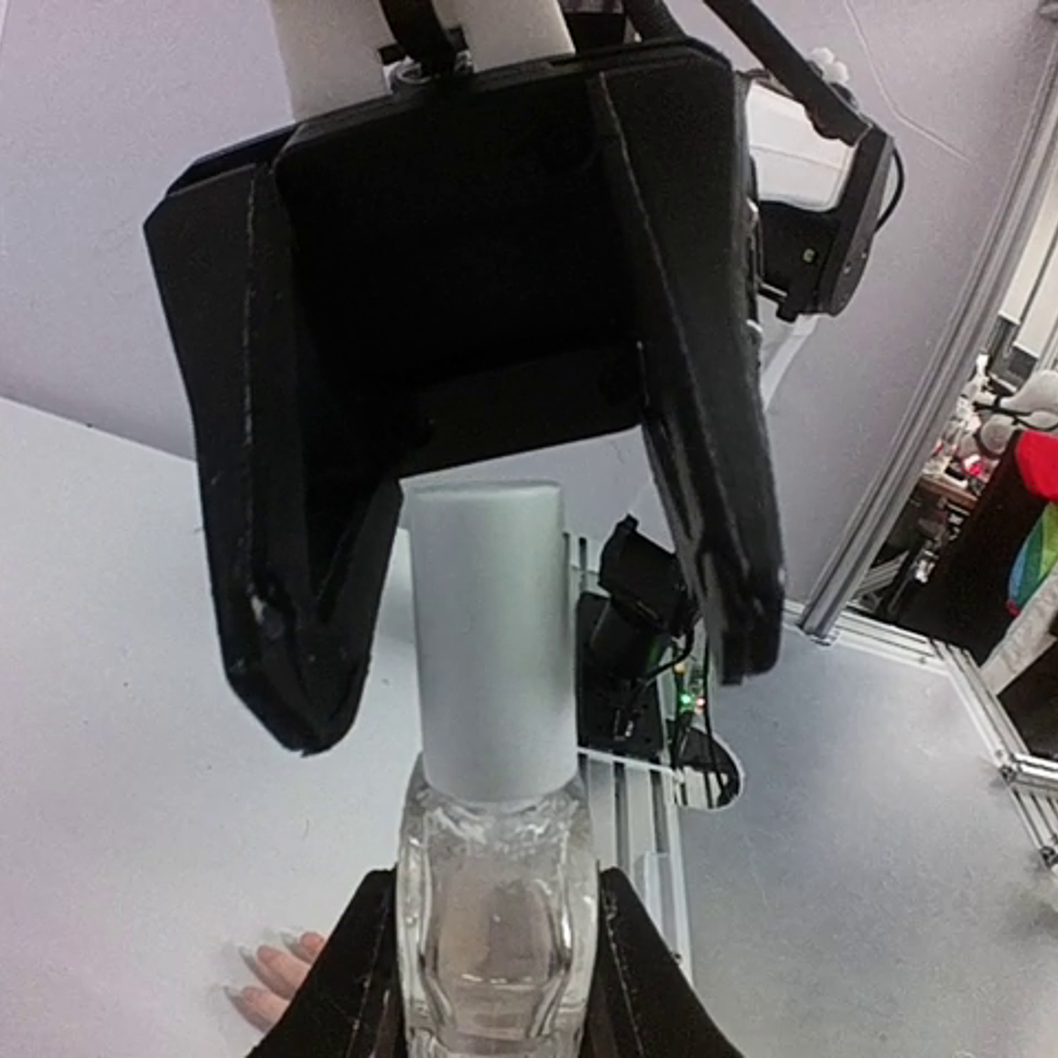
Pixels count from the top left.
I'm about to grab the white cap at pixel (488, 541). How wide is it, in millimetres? ~15 millimetres
